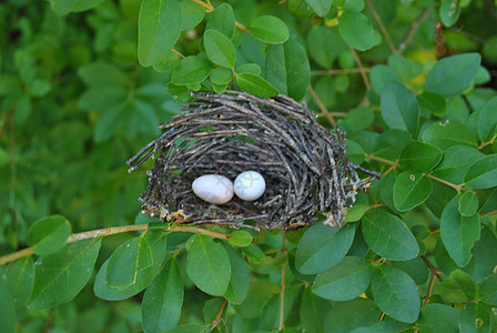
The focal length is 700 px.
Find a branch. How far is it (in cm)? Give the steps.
Location: (361, 68)
Opposite edges: (352, 47), (369, 88)
Apparent span = √((369 − 352)² + (88 − 47)²) = 44 px
Physical span ≈ 2.6 cm
Depth = focal length × physical span ÷ apparent span = 700 × 2.6 ÷ 44 = 41.4 cm
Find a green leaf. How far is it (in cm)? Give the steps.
Location: (63, 273)
Opposite edges: (29, 306), (100, 239)
Apparent span = √((100 − 29)² + (306 − 239)²) = 98 px
Physical span ≈ 3.9 cm
Depth = focal length × physical span ÷ apparent span = 700 × 3.9 ÷ 98 = 27.9 cm
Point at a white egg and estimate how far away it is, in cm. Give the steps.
Location: (213, 189)
Opposite edges: (192, 184), (232, 192)
Apparent span = √((232 − 192)² + (192 − 184)²) = 41 px
Physical span ≈ 2.1 cm
Depth = focal length × physical span ÷ apparent span = 700 × 2.1 ÷ 41 = 35.9 cm
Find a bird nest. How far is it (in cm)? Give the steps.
Location: (250, 147)
Opposite edges: (134, 155), (378, 175)
Apparent span = √((378 − 134)² + (175 − 155)²) = 245 px
Physical span ≈ 11.7 cm
Depth = focal length × physical span ÷ apparent span = 700 × 11.7 ÷ 245 = 33.4 cm
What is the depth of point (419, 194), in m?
0.298
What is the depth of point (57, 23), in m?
0.483
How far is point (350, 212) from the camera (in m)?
0.303
